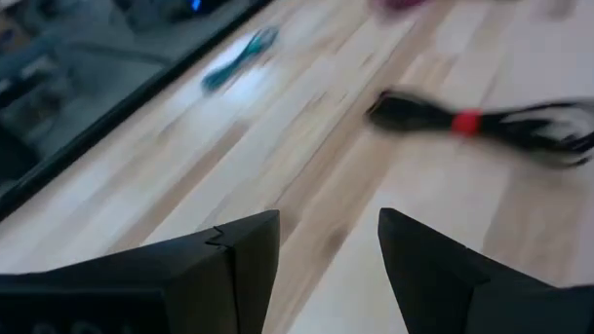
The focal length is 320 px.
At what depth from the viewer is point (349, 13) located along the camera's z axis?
20.13 inches

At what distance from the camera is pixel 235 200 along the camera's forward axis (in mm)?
315

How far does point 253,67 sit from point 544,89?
361 mm

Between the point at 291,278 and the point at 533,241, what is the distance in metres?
0.17

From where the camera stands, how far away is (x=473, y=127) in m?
0.27

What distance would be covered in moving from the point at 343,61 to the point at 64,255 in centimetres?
39.7

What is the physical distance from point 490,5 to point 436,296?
18.99 inches

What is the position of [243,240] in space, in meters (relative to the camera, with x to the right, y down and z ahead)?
(-0.013, 0.017, 0.074)

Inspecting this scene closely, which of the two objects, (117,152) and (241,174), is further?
(117,152)

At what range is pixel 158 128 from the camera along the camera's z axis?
444 millimetres

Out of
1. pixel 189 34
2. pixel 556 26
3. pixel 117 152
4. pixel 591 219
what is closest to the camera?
pixel 591 219

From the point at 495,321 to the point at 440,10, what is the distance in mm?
493

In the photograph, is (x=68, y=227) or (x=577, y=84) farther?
(x=68, y=227)

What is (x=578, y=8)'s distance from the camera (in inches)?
14.27

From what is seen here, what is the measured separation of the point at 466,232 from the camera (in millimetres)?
231

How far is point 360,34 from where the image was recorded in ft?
1.50

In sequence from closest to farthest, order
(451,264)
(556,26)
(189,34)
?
(451,264), (556,26), (189,34)

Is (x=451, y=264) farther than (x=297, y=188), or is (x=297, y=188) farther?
(x=297, y=188)

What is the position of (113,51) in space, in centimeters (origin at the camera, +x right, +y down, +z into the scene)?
(-171.8, -108.7, 295.1)

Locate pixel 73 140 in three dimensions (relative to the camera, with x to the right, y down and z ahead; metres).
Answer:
(-0.326, -0.038, 0.459)

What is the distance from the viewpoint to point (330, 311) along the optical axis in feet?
0.73

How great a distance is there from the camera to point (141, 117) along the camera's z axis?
47.4cm

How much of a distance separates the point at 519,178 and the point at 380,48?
25.0 centimetres
